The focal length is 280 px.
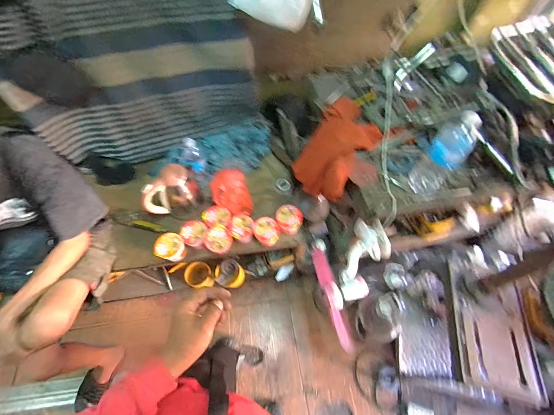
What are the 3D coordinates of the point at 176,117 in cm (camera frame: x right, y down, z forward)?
(-41.4, -36.8, 112.8)

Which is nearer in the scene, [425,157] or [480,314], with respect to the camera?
[425,157]

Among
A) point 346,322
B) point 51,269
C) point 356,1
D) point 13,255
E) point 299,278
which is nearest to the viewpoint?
point 51,269

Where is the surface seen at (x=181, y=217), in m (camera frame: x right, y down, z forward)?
(-0.360, 0.037, 1.038)

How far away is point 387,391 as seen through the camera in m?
1.14

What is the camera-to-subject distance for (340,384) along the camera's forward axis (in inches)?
45.59

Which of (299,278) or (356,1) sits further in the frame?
(299,278)

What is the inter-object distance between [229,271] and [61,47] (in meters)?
0.95

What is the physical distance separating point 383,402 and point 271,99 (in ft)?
4.43

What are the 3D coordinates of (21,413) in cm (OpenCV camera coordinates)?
(-93.4, 75.4, 100.5)

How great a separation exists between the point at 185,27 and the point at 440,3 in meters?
0.84

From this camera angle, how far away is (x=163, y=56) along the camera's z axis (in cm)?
93.2

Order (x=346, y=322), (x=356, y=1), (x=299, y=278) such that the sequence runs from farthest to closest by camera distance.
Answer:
(x=299, y=278)
(x=346, y=322)
(x=356, y=1)

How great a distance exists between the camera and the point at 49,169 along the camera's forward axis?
681mm

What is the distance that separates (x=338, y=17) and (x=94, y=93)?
958mm

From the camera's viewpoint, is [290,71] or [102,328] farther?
[102,328]

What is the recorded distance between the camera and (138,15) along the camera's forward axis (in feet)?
2.69

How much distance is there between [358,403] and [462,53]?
141.0 centimetres

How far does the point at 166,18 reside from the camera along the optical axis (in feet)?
2.78

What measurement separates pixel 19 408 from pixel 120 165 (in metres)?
0.97

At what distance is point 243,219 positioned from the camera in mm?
1002

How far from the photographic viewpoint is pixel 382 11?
1.07 metres

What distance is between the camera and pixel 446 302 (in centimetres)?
91.6
